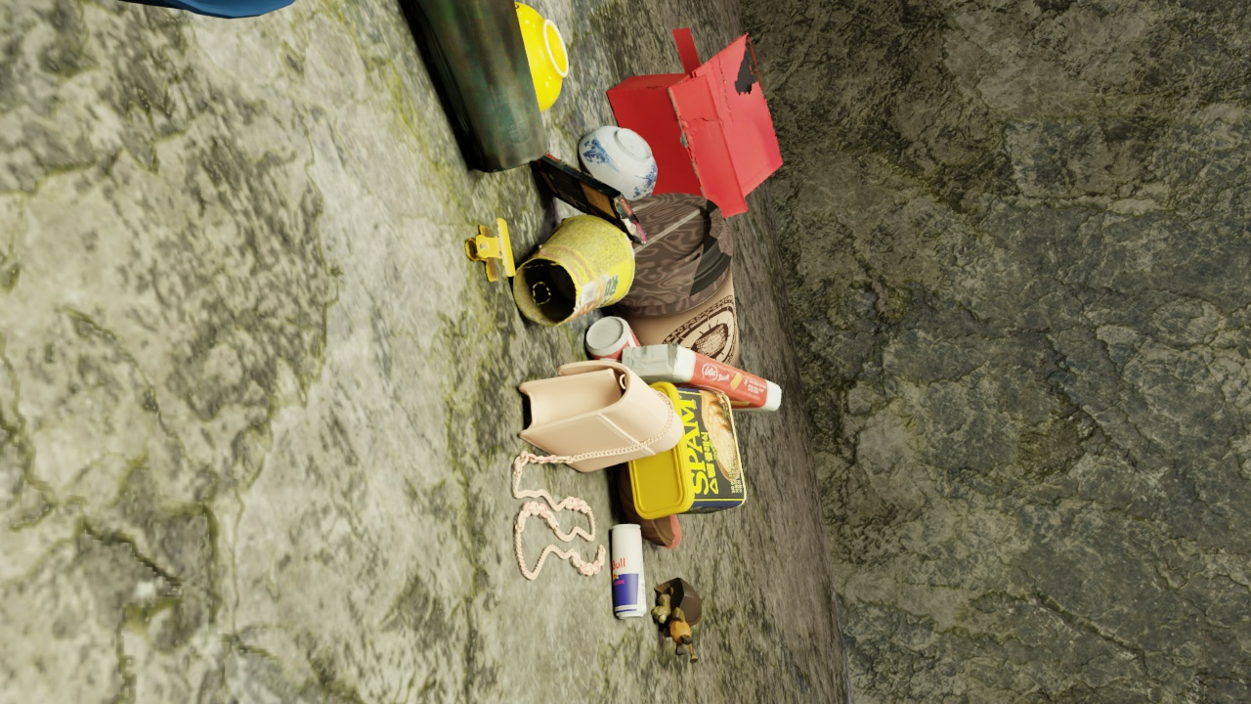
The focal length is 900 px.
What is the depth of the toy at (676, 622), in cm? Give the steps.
Endpoints: (681, 577), (675, 653)
True size ≈ 8.8 cm
Size in the image = √((681 − 675)² + (653 − 577)²) = 76 px
Depth = focal length × true size / size in the image = 900 × 8.8 / 76 = 104.2 cm
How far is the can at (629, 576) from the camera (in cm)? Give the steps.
Endpoints: (624, 523), (630, 617)
True size ≈ 9.9 cm
Size in the image = √((630 − 624)² + (617 − 523)²) = 94 px
Depth = focal length × true size / size in the image = 900 × 9.9 / 94 = 94.8 cm
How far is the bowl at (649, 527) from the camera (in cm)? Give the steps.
Endpoints: (615, 475), (677, 544)
True size ≈ 10.5 cm
Size in the image = √((677 − 615)² + (544 − 475)²) = 93 px
Depth = focal length × true size / size in the image = 900 × 10.5 / 93 = 101.6 cm
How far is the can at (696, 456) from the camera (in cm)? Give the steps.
Endpoints: (661, 382), (661, 518)
True size ≈ 14.6 cm
Size in the image = 518 − 382 = 136 px
Depth = focal length × true size / size in the image = 900 × 14.6 / 136 = 96.6 cm
